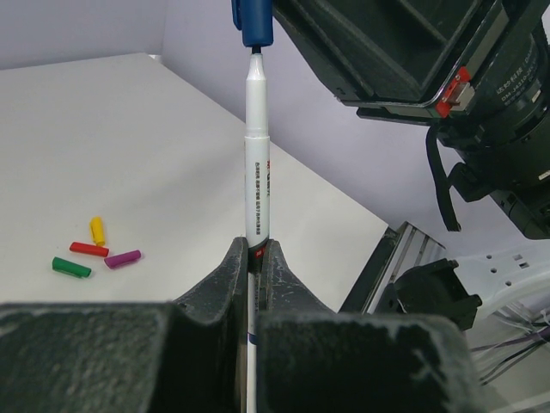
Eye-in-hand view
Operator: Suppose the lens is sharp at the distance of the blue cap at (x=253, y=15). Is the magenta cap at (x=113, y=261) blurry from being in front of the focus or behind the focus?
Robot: behind the focus
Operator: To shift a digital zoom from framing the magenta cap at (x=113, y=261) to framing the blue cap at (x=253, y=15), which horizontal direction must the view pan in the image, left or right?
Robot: right
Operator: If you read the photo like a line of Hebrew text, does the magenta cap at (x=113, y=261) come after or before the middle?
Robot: after
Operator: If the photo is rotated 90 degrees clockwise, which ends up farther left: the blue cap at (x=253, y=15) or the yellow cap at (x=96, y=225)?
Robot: the yellow cap
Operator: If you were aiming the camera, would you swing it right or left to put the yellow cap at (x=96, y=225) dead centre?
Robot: left
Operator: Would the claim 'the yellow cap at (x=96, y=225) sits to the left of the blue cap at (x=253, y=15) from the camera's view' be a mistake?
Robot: no
